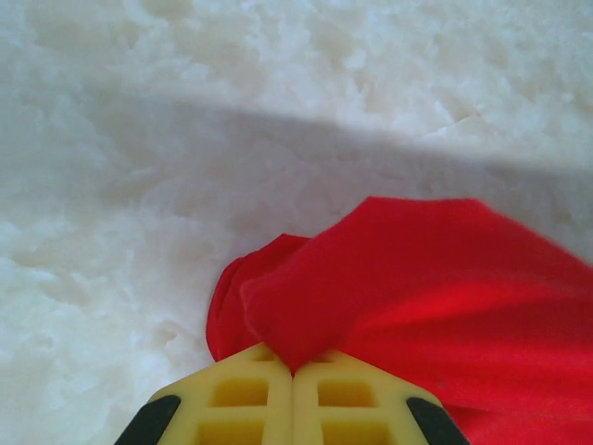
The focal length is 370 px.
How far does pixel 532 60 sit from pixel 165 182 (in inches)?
14.84

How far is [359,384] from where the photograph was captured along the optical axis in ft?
0.234

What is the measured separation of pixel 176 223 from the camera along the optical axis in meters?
0.242

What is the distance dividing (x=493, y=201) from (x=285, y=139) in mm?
192

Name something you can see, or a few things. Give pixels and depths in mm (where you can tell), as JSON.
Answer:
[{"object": "t-shirt", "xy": [435, 287]}, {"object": "white table", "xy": [139, 185], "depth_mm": 240}]

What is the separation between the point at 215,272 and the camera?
9.57 inches

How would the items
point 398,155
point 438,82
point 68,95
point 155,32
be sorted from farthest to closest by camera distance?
point 438,82
point 398,155
point 155,32
point 68,95

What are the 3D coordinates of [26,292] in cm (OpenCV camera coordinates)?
(-15.5, 3.9, 21.1)

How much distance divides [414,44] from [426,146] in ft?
0.324

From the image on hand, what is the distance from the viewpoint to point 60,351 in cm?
21.1

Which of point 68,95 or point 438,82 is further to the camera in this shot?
point 438,82

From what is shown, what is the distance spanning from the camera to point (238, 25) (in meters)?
0.282

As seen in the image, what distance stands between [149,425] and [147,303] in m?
0.186

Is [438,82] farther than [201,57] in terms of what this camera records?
Yes

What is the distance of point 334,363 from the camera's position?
77mm

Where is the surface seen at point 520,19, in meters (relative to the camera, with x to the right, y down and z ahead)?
(0.237, -0.212, 0.372)

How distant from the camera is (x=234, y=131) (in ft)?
0.870

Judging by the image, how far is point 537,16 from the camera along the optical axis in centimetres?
38.0
